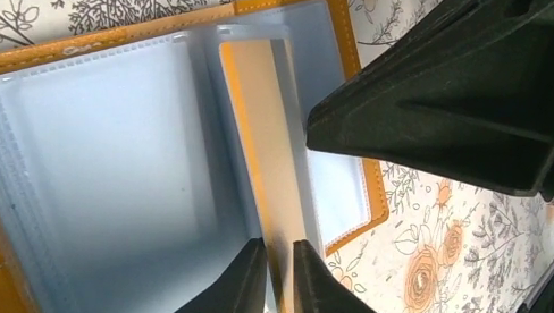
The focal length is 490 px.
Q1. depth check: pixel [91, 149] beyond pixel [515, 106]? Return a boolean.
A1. False

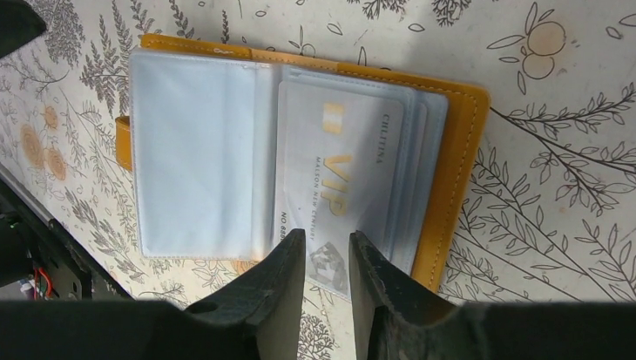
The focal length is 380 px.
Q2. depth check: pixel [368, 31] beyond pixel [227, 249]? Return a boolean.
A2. False

